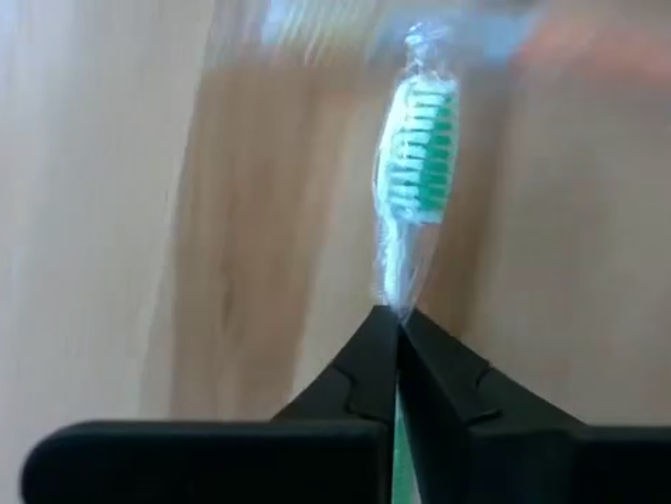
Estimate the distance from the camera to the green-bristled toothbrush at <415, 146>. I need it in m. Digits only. 0.109
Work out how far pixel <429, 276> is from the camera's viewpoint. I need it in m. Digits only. 0.118
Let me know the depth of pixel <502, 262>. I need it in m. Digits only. 0.115
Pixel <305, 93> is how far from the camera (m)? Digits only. 0.123
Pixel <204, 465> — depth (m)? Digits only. 0.035
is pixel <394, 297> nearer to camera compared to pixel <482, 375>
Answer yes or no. No.
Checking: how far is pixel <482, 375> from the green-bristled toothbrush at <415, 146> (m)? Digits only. 0.060
